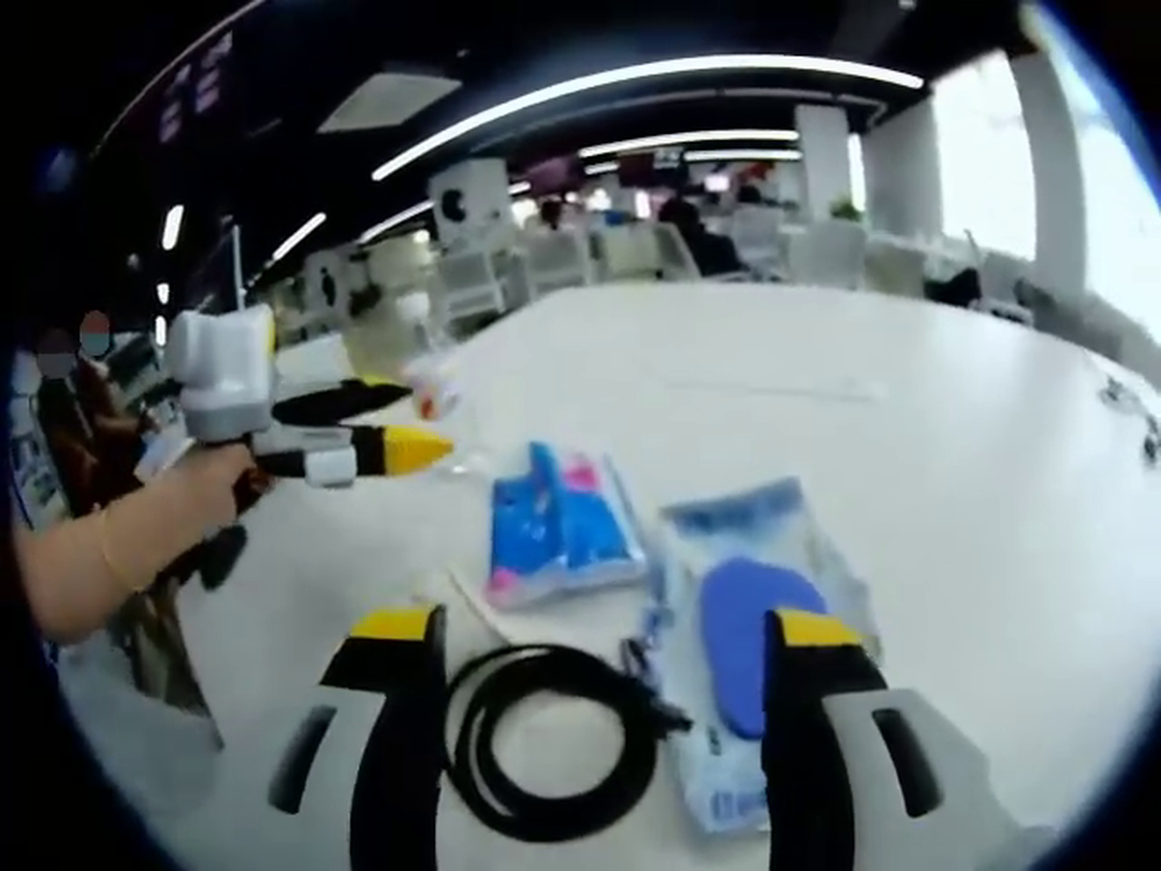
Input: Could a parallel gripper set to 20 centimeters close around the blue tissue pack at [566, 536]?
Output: Yes.
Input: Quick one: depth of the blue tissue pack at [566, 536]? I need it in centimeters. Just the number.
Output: 23.8
